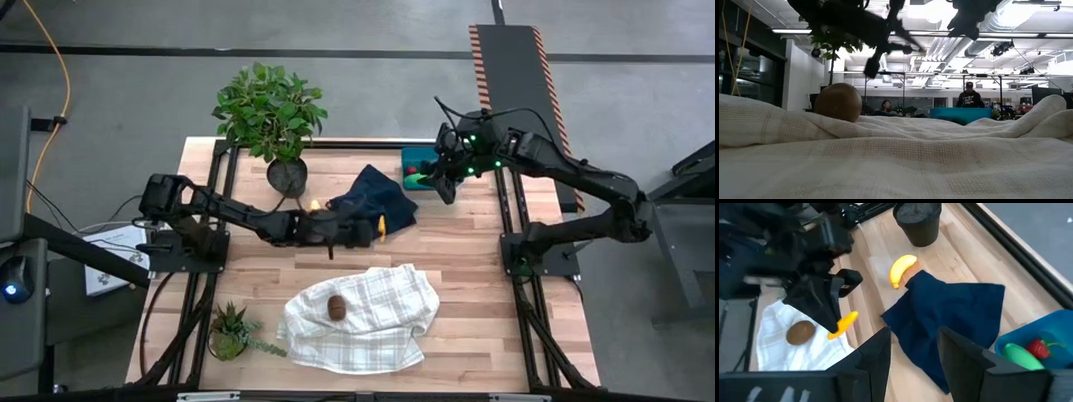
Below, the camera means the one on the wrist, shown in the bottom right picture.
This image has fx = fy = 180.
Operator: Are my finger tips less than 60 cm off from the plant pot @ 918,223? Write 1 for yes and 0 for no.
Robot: 1
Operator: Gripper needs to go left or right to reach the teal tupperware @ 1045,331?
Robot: Right.
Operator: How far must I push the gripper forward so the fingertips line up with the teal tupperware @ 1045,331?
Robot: 18.4 cm.
